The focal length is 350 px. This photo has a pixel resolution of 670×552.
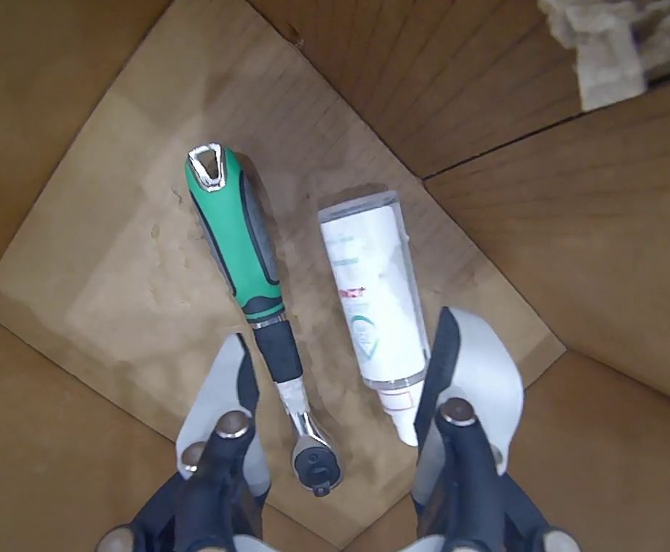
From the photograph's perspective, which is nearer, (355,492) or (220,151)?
(220,151)

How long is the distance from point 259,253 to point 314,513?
19.1 cm

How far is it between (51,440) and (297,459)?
129 mm

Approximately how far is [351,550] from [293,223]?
0.780 feet

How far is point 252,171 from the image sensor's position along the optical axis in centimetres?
20.2

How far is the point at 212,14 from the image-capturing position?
0.19 m

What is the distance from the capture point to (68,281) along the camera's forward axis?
20.5 centimetres

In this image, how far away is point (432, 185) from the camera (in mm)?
192

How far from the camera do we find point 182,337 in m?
0.21

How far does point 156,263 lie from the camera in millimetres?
206

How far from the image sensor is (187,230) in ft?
0.67

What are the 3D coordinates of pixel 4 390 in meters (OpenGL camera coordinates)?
(-0.174, -0.060, -0.179)

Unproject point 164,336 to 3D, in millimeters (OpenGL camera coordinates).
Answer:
(-105, -39, -213)

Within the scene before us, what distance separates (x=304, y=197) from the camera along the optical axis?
0.21 metres

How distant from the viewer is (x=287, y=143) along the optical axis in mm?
201

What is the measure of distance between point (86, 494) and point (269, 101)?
0.22 m

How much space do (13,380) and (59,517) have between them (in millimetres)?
82

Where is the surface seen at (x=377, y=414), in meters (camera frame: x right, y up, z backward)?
(0.026, -0.097, -0.227)

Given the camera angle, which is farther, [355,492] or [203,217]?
[355,492]

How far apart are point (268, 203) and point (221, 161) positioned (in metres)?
0.04
